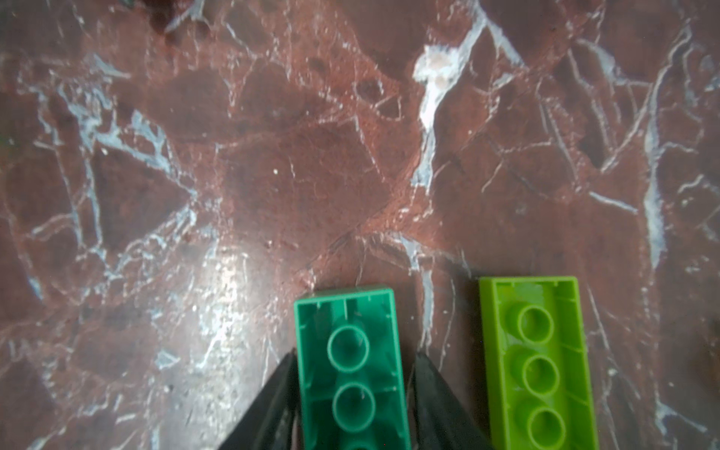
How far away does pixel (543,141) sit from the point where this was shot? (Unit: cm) 11.5 centimetres
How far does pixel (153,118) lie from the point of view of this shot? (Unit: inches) 4.4 inches
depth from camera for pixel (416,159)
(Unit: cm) 11.2 centimetres
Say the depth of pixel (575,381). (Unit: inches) 3.6 inches
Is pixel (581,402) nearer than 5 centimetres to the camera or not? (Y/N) N
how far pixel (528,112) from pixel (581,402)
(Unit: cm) 11.0 centimetres
